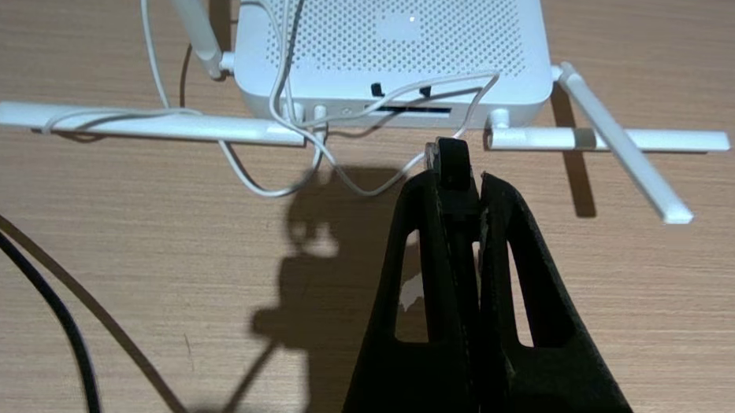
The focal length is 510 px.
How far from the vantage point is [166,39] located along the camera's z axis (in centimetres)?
35.6

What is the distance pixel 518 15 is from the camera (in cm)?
33.8

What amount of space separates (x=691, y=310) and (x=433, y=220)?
270mm

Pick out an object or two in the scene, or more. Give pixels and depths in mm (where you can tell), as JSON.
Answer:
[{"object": "ethernet cable", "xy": [422, 157]}, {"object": "router", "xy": [390, 25], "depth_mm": 332}, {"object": "white cord", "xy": [413, 86]}]

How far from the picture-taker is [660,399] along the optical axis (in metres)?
0.276

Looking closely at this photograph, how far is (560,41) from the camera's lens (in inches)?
14.80

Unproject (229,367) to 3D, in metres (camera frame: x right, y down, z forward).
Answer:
(-0.073, 0.087, 0.281)

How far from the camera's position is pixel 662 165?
33.6 cm

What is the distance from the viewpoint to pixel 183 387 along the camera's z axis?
0.277 meters

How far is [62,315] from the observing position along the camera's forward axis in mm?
289

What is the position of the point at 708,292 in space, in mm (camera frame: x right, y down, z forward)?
(214, 54, 301)

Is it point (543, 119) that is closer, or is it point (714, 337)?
point (714, 337)

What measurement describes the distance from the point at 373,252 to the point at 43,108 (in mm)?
197

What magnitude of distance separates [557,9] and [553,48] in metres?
0.039

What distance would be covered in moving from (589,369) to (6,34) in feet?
1.364

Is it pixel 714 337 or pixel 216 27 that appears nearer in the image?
pixel 714 337

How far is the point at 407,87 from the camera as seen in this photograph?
12.21 inches
